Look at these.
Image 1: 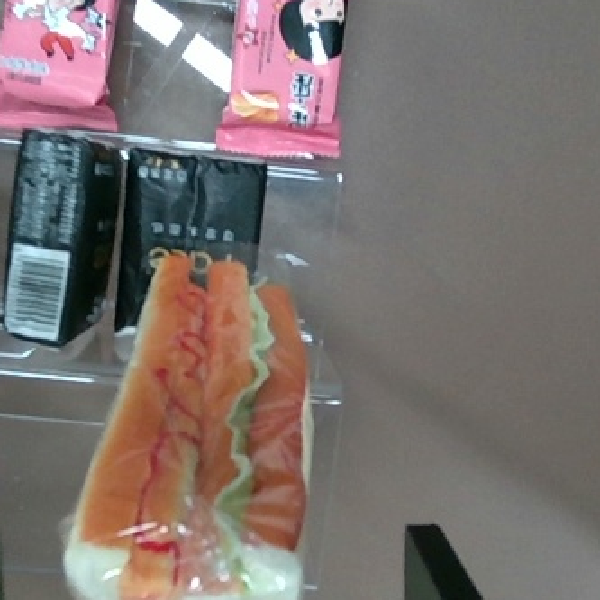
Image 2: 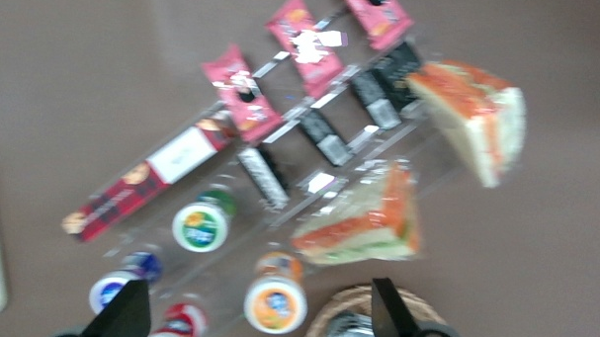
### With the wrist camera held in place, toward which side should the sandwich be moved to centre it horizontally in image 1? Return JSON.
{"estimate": "right"}

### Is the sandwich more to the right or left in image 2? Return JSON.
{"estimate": "right"}

